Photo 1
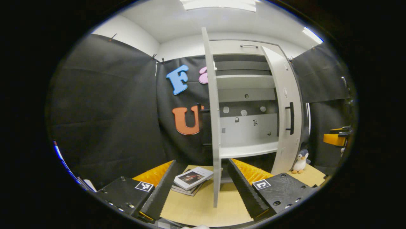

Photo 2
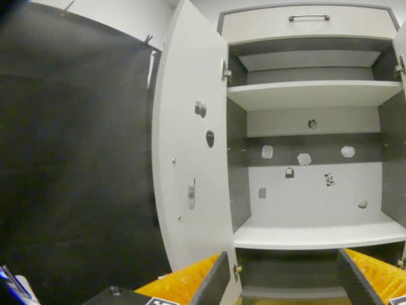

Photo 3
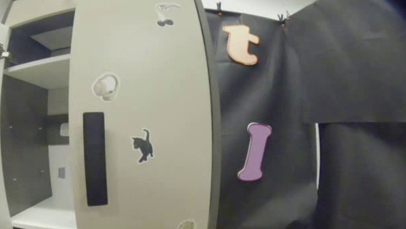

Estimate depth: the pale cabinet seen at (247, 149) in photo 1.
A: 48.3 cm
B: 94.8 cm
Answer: A
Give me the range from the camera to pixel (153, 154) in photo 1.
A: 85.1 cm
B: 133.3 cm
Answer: A
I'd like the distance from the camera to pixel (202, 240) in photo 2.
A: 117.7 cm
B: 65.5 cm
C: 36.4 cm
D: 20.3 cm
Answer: C
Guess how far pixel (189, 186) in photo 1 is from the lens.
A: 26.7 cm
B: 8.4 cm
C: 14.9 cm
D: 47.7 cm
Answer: D
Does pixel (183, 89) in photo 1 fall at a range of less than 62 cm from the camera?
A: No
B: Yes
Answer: A
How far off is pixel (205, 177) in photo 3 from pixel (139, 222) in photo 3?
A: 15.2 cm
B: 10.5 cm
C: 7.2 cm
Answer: A
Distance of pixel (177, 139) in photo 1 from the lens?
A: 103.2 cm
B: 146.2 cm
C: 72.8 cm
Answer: A
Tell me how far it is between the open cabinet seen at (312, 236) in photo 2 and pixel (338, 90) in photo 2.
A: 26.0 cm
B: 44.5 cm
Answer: B
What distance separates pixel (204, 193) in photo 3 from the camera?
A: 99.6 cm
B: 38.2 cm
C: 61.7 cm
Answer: B
